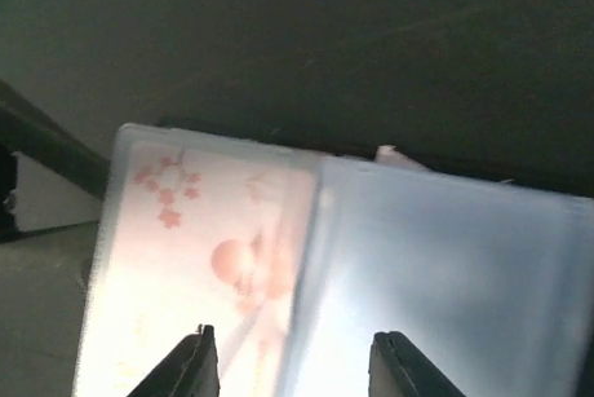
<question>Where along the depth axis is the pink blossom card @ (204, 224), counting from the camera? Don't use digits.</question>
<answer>six inches</answer>
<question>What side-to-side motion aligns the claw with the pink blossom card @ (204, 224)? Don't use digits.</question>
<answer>one inch to the left</answer>
